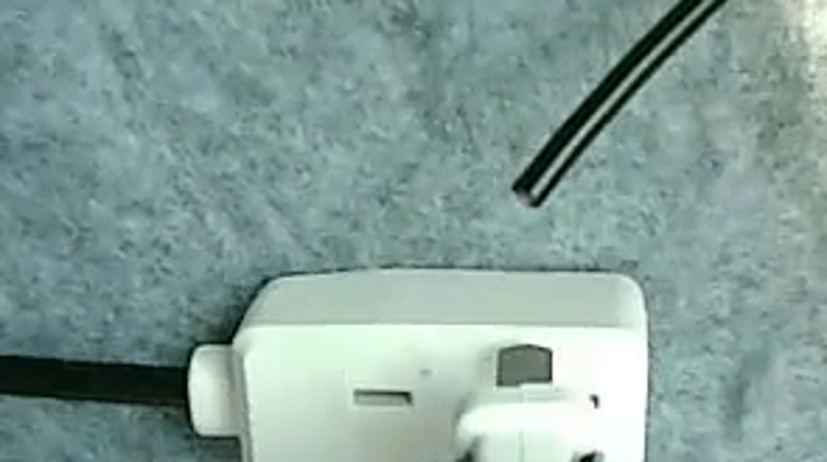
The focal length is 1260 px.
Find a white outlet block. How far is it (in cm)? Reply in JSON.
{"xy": [340, 387], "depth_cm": 14.8}
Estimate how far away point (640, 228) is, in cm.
16.3
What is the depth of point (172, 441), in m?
0.172
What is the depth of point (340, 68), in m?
0.152
